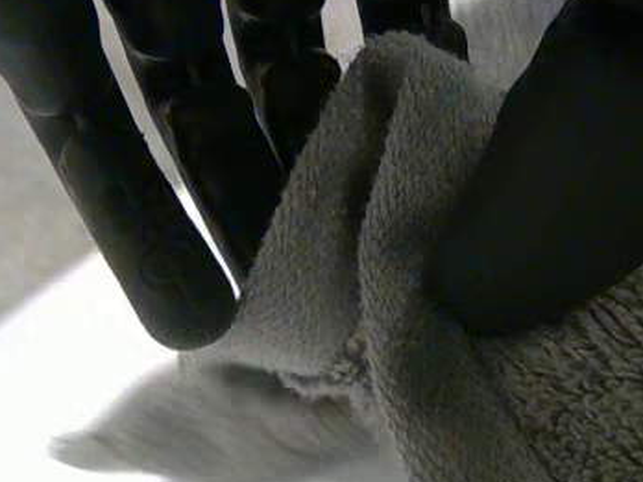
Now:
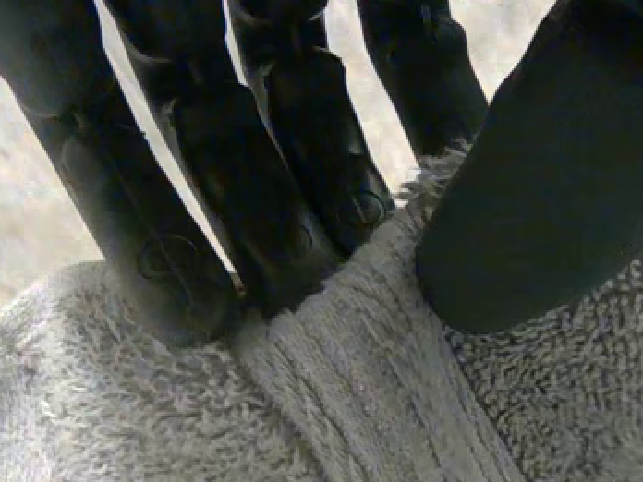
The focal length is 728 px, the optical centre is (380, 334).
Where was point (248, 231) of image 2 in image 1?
moved
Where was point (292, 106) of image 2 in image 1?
moved
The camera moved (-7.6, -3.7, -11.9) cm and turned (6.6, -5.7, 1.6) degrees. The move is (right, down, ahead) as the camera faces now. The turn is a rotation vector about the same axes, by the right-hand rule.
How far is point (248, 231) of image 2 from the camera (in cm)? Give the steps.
Match in image 1: it moved, so can't triangulate
Depth by eye ~ 12.4 cm
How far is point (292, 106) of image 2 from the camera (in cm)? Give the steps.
Match in image 1: it moved, so can't triangulate
Depth by eye ~ 13.6 cm
